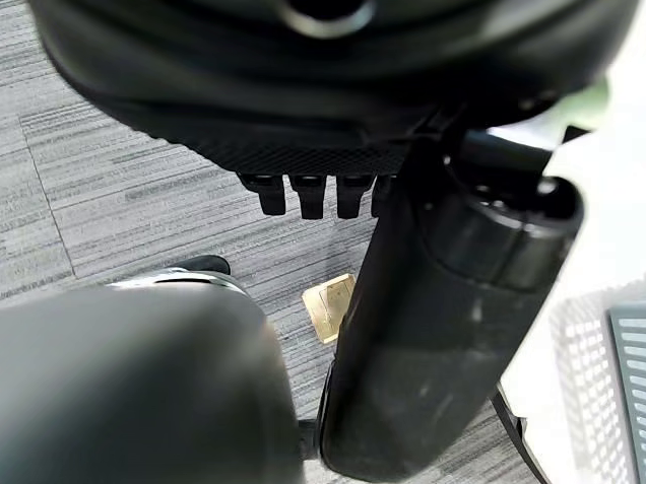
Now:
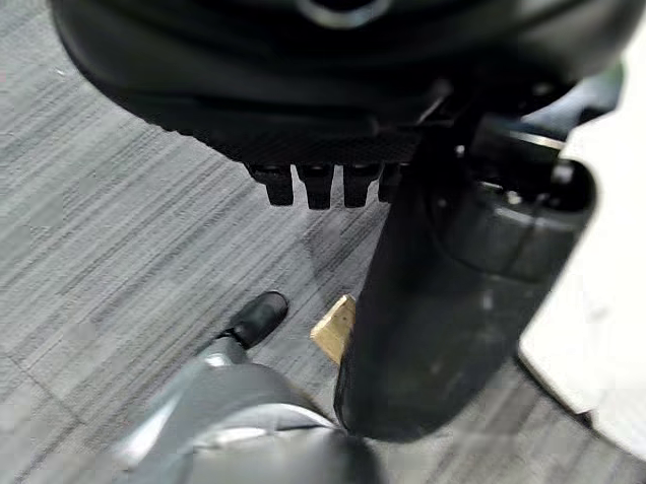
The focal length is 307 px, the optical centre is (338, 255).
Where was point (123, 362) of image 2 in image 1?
[134, 241]
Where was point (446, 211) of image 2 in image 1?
on the gripper
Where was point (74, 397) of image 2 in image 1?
[80, 251]
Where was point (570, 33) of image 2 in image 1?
on the gripper
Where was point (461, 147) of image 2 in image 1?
on the gripper
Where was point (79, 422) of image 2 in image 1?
[73, 274]
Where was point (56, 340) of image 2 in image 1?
[90, 197]
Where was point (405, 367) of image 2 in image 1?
on the gripper
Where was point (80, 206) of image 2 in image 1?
hidden
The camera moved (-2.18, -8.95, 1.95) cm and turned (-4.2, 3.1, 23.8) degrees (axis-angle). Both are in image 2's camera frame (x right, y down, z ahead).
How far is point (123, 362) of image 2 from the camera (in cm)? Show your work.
Match in image 1: (134, 241)
Lens distortion: small
Corrected for the turn = (134, 241) rotated by (4.2, -3.1, -23.8) degrees = (118, 308)
Shift in y = 308 − 362 = -54 px
Pixels from centre = 308 − 255 = 53 px
Depth = (focal length × move down − pixels from centre × move ahead) ÷ shift = (307 × (-8.95) − 53 × 1.95) ÷ (-54) = (-2747.65 − 103.35) ÷ (-54) = -2851 ÷ (-54) = 52.8 cm
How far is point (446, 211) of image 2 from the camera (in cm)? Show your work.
Match in image 1: it moves with the camera, so can't triangulate
Depth by eye ≈ 5.3 cm
